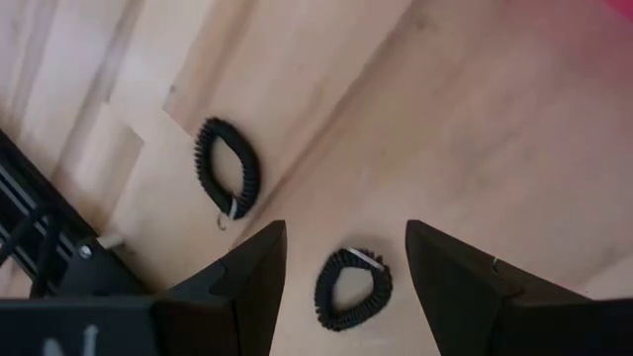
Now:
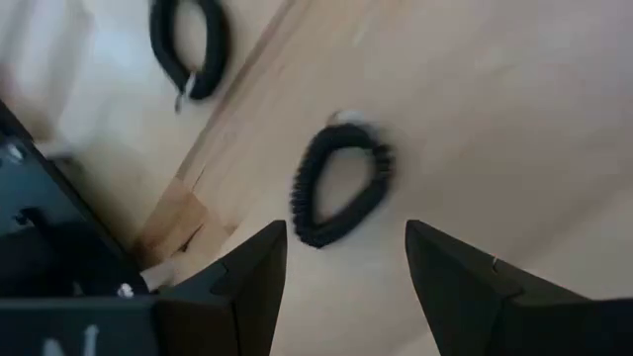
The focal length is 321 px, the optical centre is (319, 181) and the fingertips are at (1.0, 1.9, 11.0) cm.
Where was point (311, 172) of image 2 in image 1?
[329, 280]
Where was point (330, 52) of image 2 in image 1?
[339, 191]
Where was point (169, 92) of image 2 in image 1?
[212, 208]
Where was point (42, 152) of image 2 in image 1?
[103, 245]
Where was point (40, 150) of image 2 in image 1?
[101, 244]
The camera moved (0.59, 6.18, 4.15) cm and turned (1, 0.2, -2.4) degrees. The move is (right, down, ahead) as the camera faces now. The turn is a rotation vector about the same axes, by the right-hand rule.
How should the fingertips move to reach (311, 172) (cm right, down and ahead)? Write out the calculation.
In image 1: (329, 280)
Lens distortion: small
With the camera's turn undone = (329, 280) rotated by (-1, -0.2, 2.4) degrees = (324, 286)
Disparity in y = 286 - 172 = 114 px
Pixels from centre = 286 - 181 = 105 px
Depth = (focal length · move down - pixels from centre · move ahead) / disparity = (321 · 6.18 - 105 · 4.15) / 114 = (1983.78 - 435.75) / 114 = 1548.03 / 114 = 13.6 cm
Right of the camera = (x - centre x) · depth / focal length = (311 - 319) · 13.6 / 321 = -0.3 cm
Down from the camera = (y - centre y) · depth / focal length = (172 - 181) · 13.6 / 321 = -0.4 cm
From the fingertips = (right, down, depth) - fingertips = (-0.3, -0.4, 13.6) - (1.0, 1.9, 11.0) = (-1.3, -2.3, 2.6) cm
Is that point where the fingertips would close? no
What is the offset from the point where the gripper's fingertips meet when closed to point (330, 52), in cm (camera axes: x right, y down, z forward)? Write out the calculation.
In image 1: (339, 191)
Lens distortion: small
With the camera's turn undone = (339, 191) rotated by (-1, -0.2, 2.4) degrees = (337, 197)
Disparity in y = 197 - 52 = 145 px
Pixels from centre = 197 - 181 = 16 px
Depth = (focal length · move down - pixels from centre · move ahead) / disparity = (321 · 6.18 - 16 · 4.15) / 145 = (1983.78 - 66.4) / 145 = 1917.38 / 145 = 13.2 cm
Right of the camera = (x - centre x) · depth / focal length = (330 - 319) · 13.2 / 321 = 0.5 cm
Down from the camera = (y - centre y) · depth / focal length = (52 - 181) · 13.2 / 321 = -5.3 cm
From the fingertips = (right, down, depth) - fingertips = (0.5, -5.3, 13.2) - (1.0, 1.9, 11.0) = (-0.5, -7.2, 2.2) cm
Is that point where the fingertips would close? no
